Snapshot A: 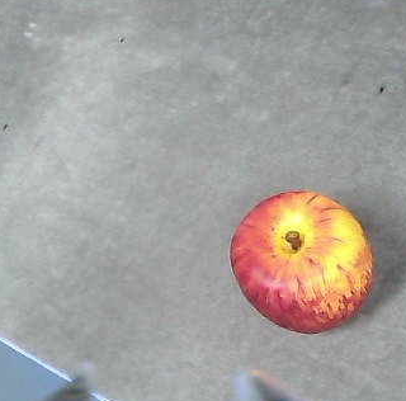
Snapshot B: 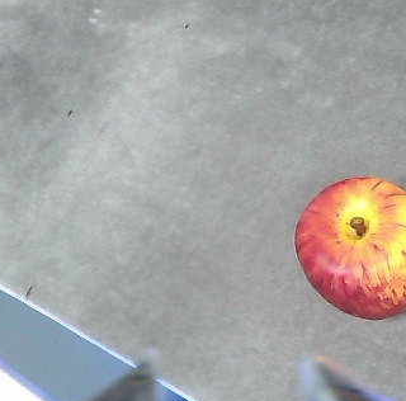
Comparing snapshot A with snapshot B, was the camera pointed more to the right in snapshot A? Yes.
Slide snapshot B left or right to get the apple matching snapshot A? Left.
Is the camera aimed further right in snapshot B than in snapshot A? No.
